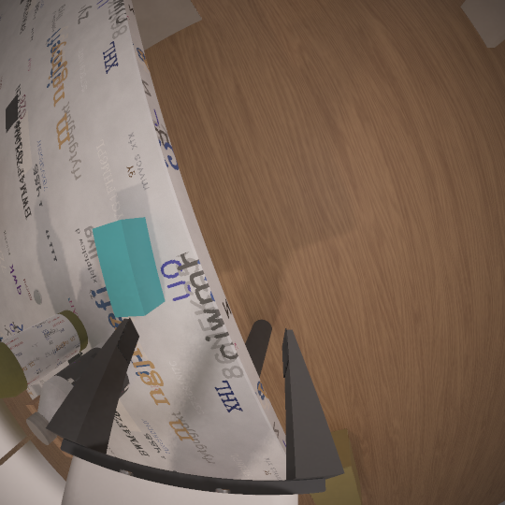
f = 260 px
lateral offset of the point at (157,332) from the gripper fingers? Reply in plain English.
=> 74 millimeters left or so.
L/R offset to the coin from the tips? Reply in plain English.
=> Probably 280 millimeters left.
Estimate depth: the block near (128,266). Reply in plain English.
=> About 191 millimeters from the camera.
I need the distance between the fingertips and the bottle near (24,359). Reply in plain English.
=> The bottle near (24,359) is 213 millimeters away.
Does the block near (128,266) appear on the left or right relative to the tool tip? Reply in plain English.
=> From what I can see, left.
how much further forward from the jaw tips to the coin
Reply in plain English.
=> Roughly 96 millimeters ahead of the tips.
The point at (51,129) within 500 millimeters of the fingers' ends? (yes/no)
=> yes
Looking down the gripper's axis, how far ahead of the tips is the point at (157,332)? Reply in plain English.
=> I'd say 66 millimeters.
